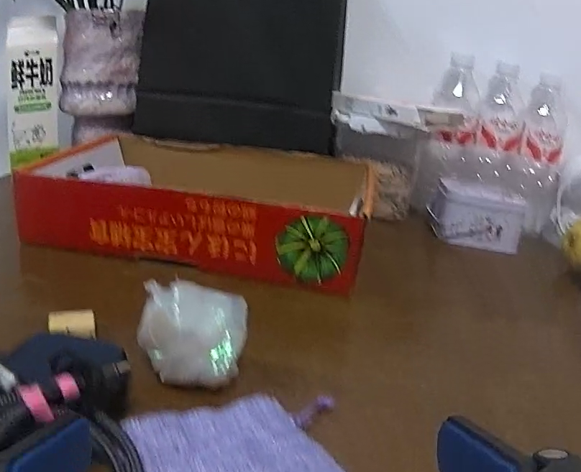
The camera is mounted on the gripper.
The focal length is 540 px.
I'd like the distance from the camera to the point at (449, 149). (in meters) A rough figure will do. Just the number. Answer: 0.67
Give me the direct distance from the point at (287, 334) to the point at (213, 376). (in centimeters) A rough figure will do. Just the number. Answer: 10
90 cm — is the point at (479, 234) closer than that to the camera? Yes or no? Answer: yes
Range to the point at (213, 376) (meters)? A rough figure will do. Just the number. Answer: 0.28
